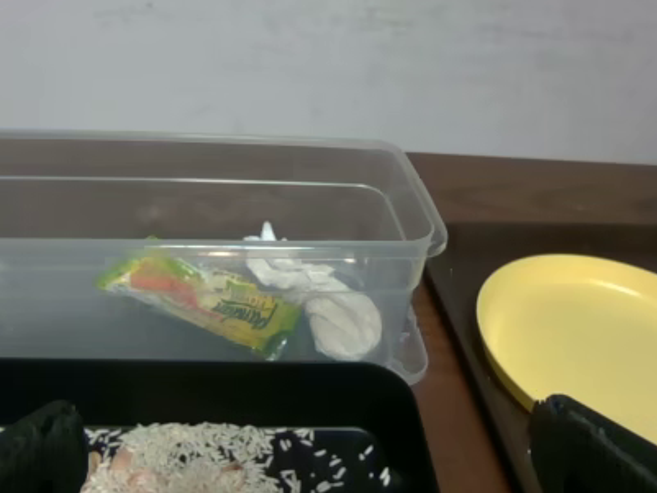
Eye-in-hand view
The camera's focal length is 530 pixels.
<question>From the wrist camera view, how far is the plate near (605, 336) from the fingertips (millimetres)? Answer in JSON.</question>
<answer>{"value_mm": 332}</answer>
